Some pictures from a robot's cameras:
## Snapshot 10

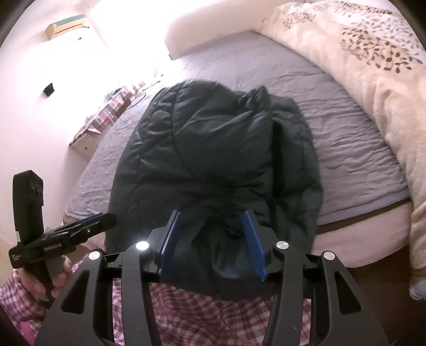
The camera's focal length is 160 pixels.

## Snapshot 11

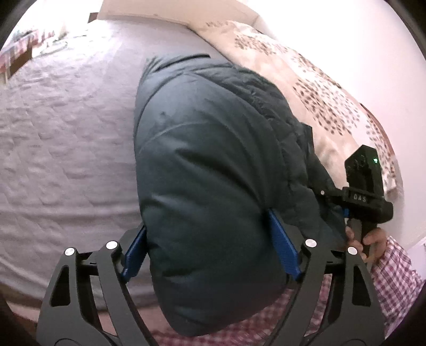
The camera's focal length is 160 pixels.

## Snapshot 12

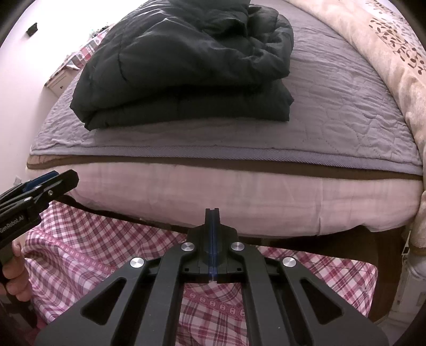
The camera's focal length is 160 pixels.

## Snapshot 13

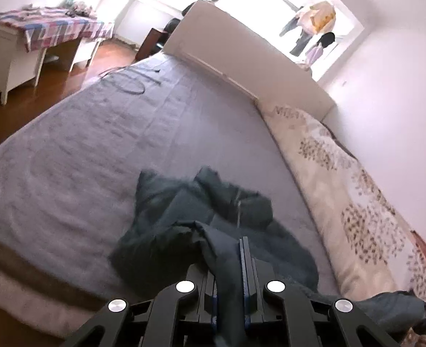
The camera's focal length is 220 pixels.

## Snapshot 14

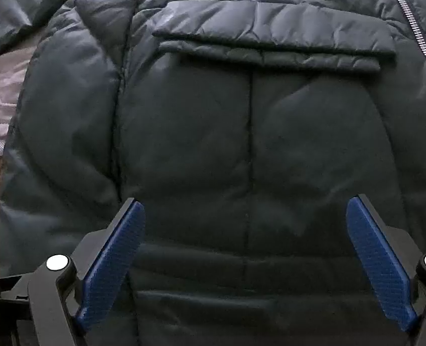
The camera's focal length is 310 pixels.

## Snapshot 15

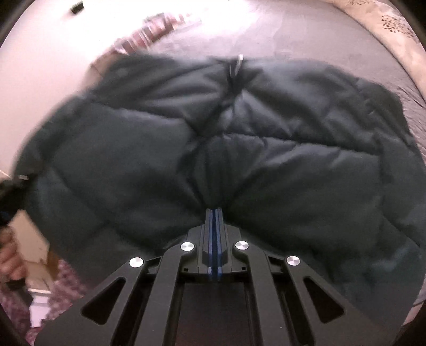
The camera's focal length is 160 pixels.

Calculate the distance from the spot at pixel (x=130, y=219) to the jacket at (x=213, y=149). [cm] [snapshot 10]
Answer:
about 12.9 centimeters
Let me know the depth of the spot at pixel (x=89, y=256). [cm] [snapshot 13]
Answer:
about 28.6 centimeters
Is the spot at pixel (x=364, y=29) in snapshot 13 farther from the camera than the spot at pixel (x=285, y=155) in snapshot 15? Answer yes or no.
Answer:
yes
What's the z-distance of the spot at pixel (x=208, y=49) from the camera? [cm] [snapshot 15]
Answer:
about 33.4 centimeters
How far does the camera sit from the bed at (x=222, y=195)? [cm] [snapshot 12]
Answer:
about 15.1 centimeters
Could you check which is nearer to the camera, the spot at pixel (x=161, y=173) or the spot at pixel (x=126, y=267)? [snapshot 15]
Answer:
the spot at pixel (x=126, y=267)
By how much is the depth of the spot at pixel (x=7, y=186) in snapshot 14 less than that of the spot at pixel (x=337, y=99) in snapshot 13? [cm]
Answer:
196.6 centimeters
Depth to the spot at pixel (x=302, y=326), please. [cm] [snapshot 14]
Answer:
about 13.2 centimeters
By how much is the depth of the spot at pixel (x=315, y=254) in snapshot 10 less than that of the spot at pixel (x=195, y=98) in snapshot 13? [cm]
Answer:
99.2 centimeters
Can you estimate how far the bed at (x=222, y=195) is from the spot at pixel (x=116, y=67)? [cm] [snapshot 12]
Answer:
about 16.0 centimeters
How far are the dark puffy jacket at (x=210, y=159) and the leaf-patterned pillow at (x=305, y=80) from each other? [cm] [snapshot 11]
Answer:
about 85.2 centimeters
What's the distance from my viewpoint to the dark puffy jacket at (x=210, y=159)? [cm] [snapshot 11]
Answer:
about 9.6 centimeters
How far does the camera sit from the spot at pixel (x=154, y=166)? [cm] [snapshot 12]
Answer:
about 16.7 centimeters
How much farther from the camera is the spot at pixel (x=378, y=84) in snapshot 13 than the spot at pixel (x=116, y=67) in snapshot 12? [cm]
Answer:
146.8 centimeters
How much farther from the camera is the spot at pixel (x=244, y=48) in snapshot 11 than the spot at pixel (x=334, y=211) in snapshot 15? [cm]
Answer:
65.2 centimeters
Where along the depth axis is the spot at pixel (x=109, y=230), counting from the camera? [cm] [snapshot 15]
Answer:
about 11.6 centimeters
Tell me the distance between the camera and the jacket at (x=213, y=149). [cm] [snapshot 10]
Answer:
about 16.1 centimeters
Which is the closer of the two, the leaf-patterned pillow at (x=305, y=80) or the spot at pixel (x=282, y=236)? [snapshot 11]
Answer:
the spot at pixel (x=282, y=236)
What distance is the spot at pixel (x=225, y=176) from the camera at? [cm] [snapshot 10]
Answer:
about 15.5 centimeters
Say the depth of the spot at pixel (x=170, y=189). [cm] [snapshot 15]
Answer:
about 12.9 centimeters
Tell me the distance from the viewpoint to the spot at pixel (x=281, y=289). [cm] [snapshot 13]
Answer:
about 7.3 centimeters
